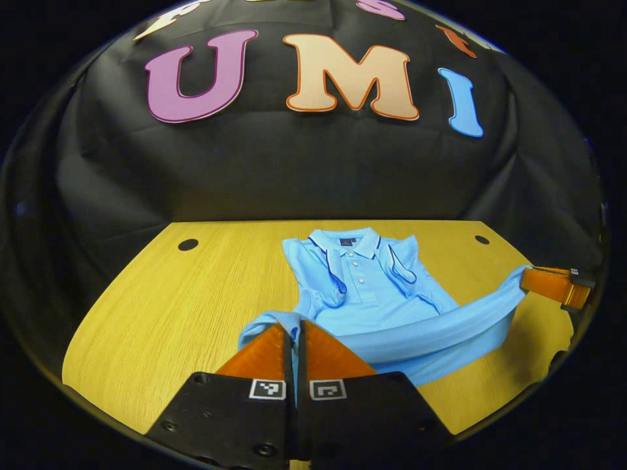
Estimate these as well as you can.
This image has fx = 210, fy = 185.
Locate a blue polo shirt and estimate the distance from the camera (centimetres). [376, 294], 31.1 centimetres
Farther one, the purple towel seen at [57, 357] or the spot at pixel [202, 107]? The camera can't see the purple towel from here.
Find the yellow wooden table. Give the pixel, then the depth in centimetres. [187, 307], 26.6 centimetres
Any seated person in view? no
